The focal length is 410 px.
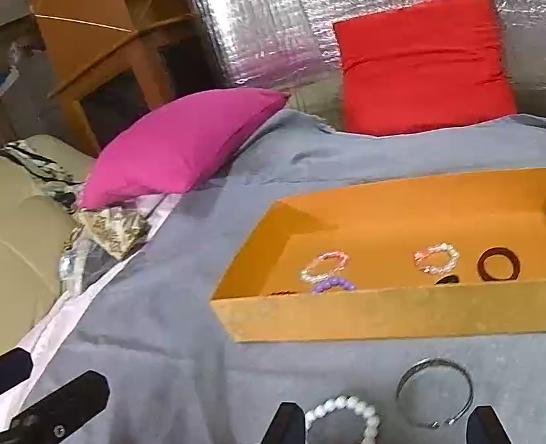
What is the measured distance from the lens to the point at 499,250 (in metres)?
0.372

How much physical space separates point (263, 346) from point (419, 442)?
0.662 ft

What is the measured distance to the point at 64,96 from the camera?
119.7cm

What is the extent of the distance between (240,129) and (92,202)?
37.6 centimetres

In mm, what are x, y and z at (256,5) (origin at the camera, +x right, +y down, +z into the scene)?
(-87, -627, 1073)

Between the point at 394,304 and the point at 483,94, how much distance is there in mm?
689

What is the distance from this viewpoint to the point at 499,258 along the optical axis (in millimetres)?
369

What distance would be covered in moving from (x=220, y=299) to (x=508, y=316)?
0.271m

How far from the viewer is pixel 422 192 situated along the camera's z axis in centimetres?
46.7

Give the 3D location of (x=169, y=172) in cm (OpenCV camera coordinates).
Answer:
(-18.6, -9.2, 71.3)

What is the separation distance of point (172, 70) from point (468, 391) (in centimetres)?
114.9

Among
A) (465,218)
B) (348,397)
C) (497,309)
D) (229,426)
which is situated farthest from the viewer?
(465,218)

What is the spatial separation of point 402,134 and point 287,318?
23.07 inches

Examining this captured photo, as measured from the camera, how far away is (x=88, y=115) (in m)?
1.231

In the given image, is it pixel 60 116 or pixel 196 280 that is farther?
pixel 60 116

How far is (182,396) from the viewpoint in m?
0.401

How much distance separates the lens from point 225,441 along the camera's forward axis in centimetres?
32.8

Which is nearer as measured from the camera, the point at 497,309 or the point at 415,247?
the point at 497,309

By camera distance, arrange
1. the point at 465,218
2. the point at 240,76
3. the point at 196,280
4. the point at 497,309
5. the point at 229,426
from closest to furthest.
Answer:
the point at 497,309 → the point at 229,426 → the point at 465,218 → the point at 196,280 → the point at 240,76

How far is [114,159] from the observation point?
822 millimetres

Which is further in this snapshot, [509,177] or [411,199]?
[411,199]

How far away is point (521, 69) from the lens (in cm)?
88.4

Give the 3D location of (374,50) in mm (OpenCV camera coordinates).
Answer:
(225, -441, 947)
